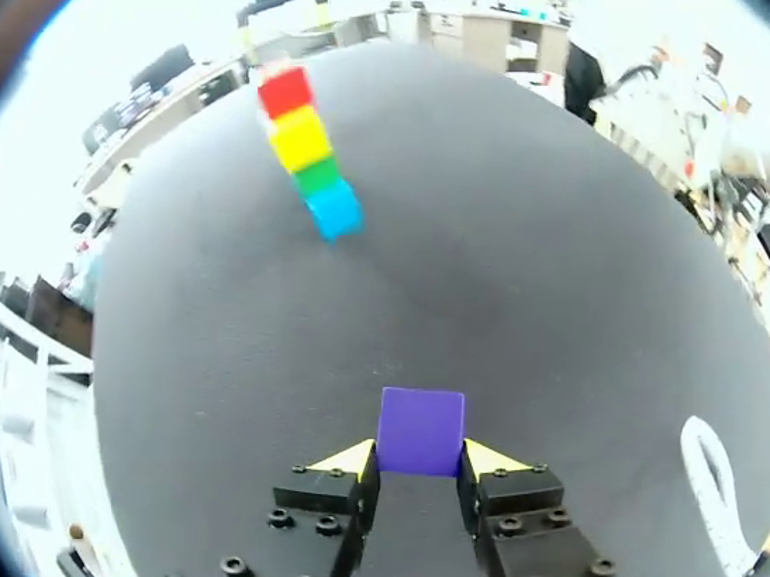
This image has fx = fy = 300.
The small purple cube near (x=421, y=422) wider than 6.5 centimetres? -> No.
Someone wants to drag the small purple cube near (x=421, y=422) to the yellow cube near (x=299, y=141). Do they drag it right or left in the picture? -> left
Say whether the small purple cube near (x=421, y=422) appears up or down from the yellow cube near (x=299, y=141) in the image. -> down
